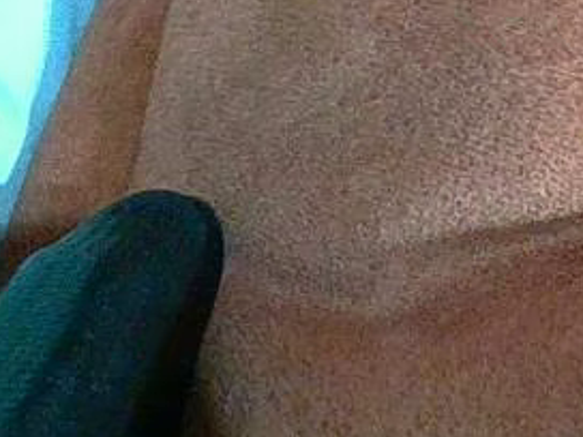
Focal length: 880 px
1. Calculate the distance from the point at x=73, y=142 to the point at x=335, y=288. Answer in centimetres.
Close to 4.2cm.
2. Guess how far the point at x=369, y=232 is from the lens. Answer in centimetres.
9.4cm or so.
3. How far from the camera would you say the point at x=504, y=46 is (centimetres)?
Around 9.6cm.
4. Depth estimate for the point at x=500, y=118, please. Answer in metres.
Approximately 0.095m.
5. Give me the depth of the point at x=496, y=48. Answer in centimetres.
Roughly 9.6cm from the viewpoint.
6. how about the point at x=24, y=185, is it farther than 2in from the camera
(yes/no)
Yes
